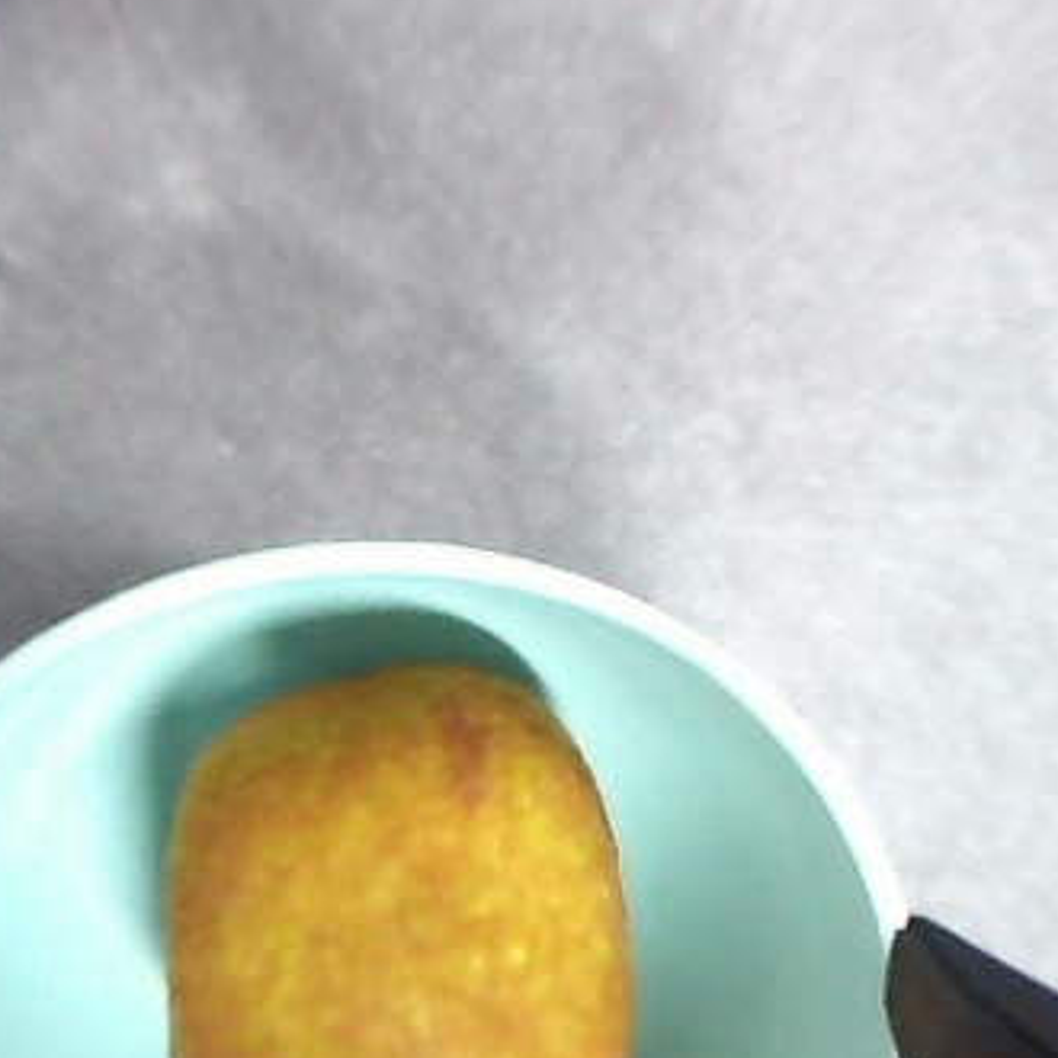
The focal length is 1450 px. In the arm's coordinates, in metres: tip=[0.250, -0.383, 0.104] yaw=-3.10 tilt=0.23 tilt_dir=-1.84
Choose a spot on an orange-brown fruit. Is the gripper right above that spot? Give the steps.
Orange-brown fruit: pixel (399, 947)
Where the gripper would land: (375, 841)
Error right in the picture: about 0.002 m
Error up in the picture: about -0.012 m
Picture right, in the arm's axes = (cos(yaw), sin(yaw)) = (cos(-3.10), sin(-3.10)) = (-0.999, -0.042)
Picture up, in the arm's axes = (-sin(yaw), cos(yaw)) = (0.042, -0.999)
Move = error right * picture right + error up * picture up = 0.002 * (-0.999, -0.042) + (-0.012) * (0.042, -0.999) = (-0.003, 0.012) m
New position = tip + move = (0.250, -0.383) + (-0.003, 0.012) = (0.247, -0.371) m
Length of the move = sqrt((-0.003)^2 + 0.012^2) = 0.012 m
Lined up (within 0.02 m)? 0.012 < 0.02, so yes
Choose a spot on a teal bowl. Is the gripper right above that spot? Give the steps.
Teal bowl: pixel (17, 908)
Where the gripper would land: (375, 841)
Error right in the picture: about -0.045 m
Error up in the picture: about -0.016 m
Picture right, in the arm's axes = (cos(yaw), sin(yaw)) = (cos(-3.10), sin(-3.10)) = (-0.999, -0.042)
Picture up, in the arm's axes = (-sin(yaw), cos(yaw)) = (0.042, -0.999)
Move = error right * picture right + error up * picture up = -0.045 * (-0.999, -0.042) + (-0.016) * (0.042, -0.999) = (0.044, 0.018) m
New position = tip + move = (0.250, -0.383) + (0.044, 0.018) = (0.294, -0.365) m
Length of the move = sqrt(0.044^2 + 0.018^2) = 0.048 m
Lined up (within 0.02 m)? 0.048 >= 0.02, so no
